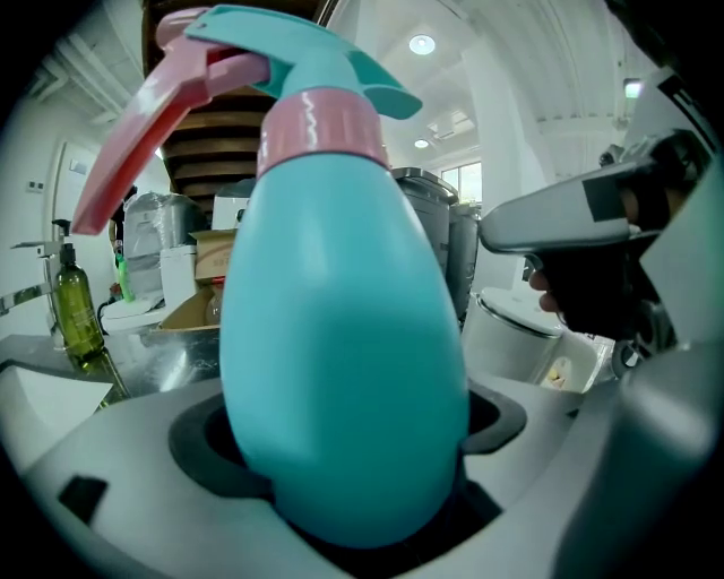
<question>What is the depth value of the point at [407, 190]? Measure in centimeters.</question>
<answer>67.8cm</answer>
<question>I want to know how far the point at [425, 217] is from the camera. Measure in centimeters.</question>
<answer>75.9cm</answer>
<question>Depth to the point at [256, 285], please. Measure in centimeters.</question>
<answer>6.4cm</answer>
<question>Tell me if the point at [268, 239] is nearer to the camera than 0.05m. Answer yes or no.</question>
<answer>no</answer>
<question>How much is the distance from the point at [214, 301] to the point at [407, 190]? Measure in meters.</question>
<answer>0.970m</answer>
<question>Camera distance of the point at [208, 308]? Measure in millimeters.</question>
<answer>583mm</answer>
